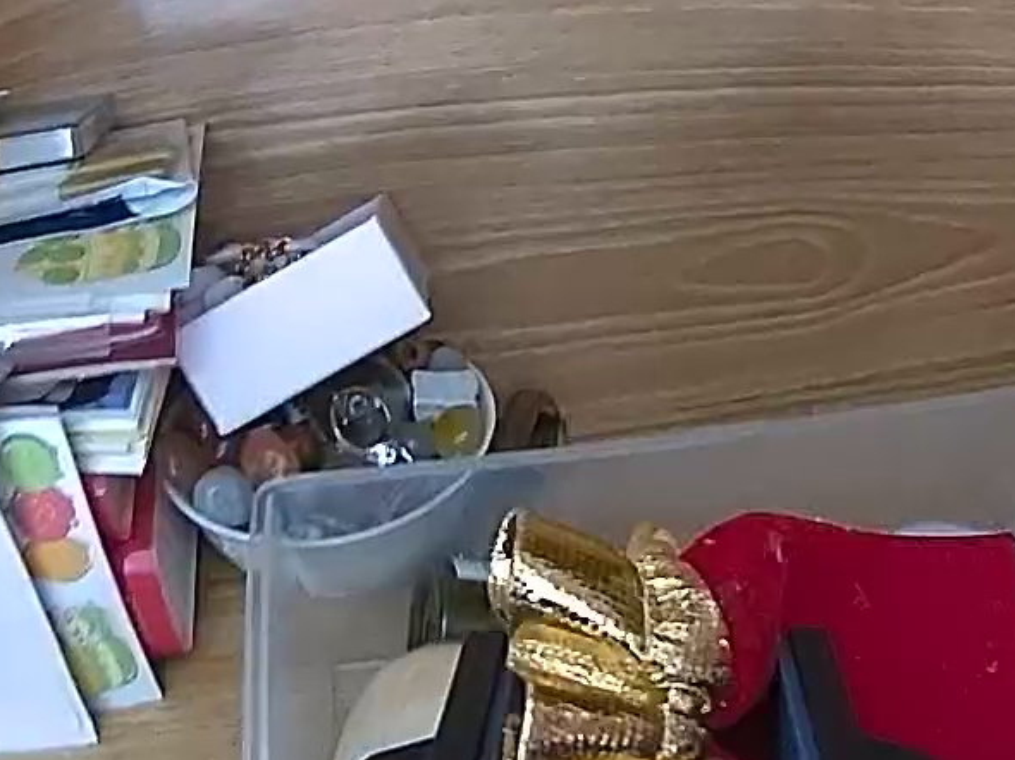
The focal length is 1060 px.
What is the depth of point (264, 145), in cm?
32.3
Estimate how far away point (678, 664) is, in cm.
10.3
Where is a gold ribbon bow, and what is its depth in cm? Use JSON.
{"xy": [620, 652], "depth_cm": 10.3}
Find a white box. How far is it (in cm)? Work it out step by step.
Location: (353, 296)
Endpoints: (277, 271), (334, 371)
Size in pixels = √((334 - 277)² + (371 - 271)²) = 115 px
True size ≈ 3.2 cm
Depth = focal length × true size / size in pixels = 1060 × 3.2 / 115 = 29.5 cm
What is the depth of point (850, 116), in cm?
37.9
